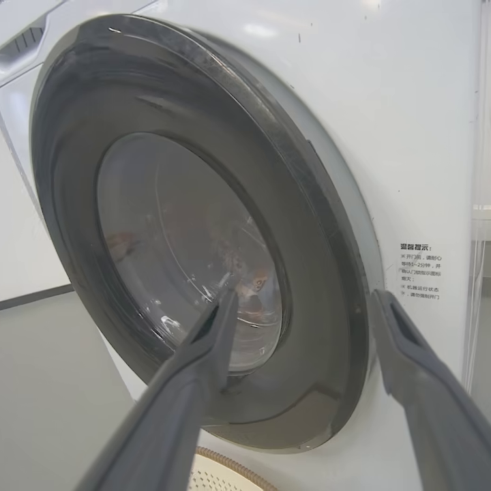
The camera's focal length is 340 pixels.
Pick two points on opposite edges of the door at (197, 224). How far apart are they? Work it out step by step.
True span ≈ 40.0 cm
Opposite edges: (77, 27), (327, 438)
Span in pixels = √((327 − 77)² + (438 − 27)²) = 481 px
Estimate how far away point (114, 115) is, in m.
0.297
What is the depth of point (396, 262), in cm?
24.7
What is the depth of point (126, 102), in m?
0.275
